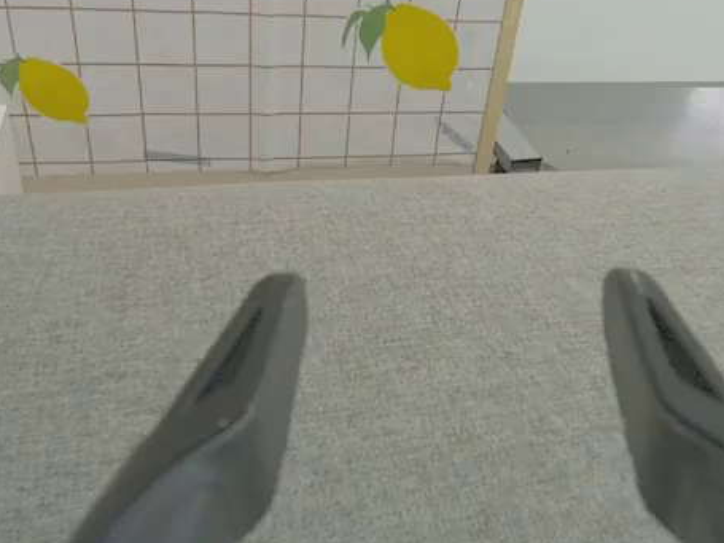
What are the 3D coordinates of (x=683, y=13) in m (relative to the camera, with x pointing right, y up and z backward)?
(0.435, 0.352, -1.009)

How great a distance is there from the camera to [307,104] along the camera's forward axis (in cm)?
77.1

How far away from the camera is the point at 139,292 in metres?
0.20

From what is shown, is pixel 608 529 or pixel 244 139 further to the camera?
pixel 244 139

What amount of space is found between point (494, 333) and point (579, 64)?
36.01 inches

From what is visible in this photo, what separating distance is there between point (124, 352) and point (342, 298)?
56 millimetres

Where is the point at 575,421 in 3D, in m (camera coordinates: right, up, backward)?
(0.048, -0.034, -0.175)

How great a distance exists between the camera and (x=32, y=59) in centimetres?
69.0

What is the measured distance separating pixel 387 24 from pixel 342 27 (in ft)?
0.14

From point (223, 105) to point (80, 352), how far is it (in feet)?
1.98

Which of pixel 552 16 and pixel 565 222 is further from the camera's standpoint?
pixel 552 16

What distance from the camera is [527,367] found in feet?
0.62

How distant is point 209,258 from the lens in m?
0.22

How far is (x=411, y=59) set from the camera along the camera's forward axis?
2.504ft

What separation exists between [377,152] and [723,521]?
771 millimetres

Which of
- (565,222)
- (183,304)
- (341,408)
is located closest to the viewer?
(341,408)

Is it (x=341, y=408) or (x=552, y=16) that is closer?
(x=341, y=408)

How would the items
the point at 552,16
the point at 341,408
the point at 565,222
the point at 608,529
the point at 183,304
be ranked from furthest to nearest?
the point at 552,16 → the point at 565,222 → the point at 183,304 → the point at 341,408 → the point at 608,529

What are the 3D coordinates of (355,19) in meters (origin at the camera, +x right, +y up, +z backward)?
(-0.006, 0.239, -0.726)

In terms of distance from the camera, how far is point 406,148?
829 millimetres

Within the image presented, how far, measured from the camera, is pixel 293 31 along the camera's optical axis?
721 millimetres

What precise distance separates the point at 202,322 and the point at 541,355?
8.4 centimetres

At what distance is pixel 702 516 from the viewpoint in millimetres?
72
